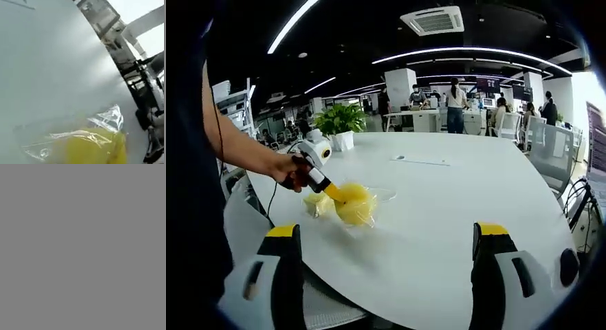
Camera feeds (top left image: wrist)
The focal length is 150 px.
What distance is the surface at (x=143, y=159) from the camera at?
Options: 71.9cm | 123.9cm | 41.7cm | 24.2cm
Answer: 41.7cm
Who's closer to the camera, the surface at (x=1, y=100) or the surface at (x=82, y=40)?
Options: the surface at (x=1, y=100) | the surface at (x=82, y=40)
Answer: the surface at (x=1, y=100)
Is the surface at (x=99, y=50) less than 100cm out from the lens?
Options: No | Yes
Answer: Yes
